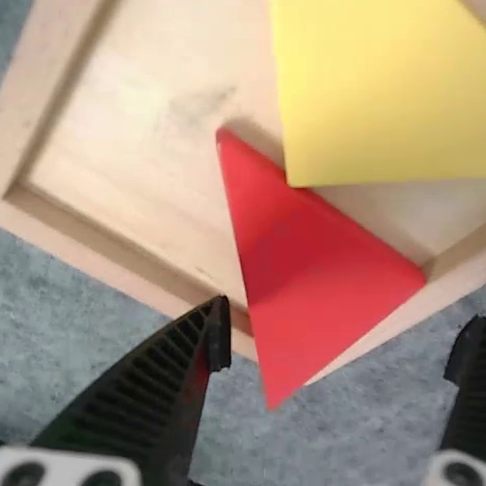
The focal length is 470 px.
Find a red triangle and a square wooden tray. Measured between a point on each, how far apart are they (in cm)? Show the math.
Red triangle: at (323, 279), depth ≈ 13.2 cm
Square wooden tray: at (95, 164), depth ≈ 12.3 cm
Offset in the image plane ≈ 6.9 cm
Depth offset = 13.2 − 12.3 = 0.9 cm
Straight-line distance = √(offset in the image plane² + depth offset²) = √(6.9² + 0.9²) = 7.0 cm
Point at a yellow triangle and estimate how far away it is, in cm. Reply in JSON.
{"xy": [398, 88], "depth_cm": 9.6}
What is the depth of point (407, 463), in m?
0.21
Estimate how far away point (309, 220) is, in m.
0.12
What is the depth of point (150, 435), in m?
0.08
